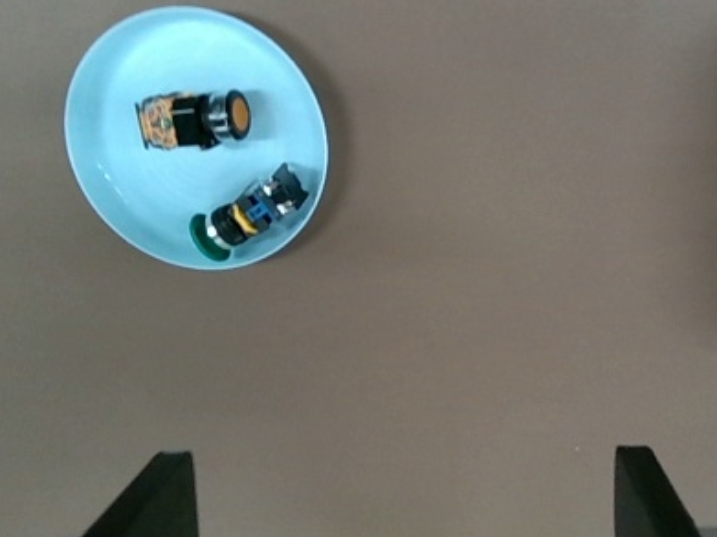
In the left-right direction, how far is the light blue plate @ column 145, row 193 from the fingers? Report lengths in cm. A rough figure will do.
22 to the left

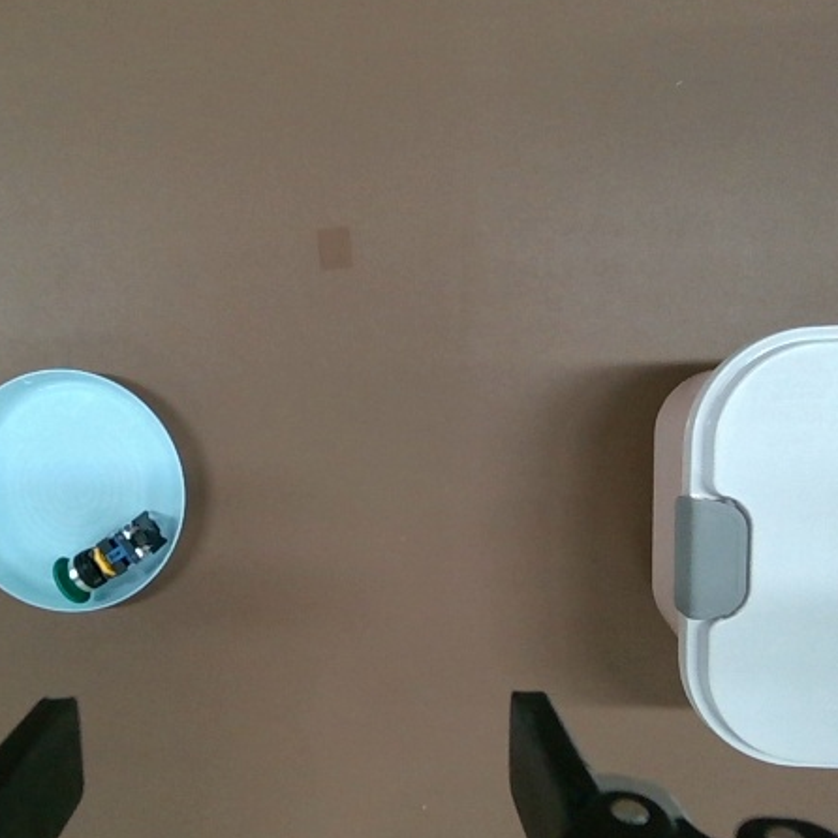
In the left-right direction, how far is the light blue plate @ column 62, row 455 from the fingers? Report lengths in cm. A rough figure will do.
21 to the left

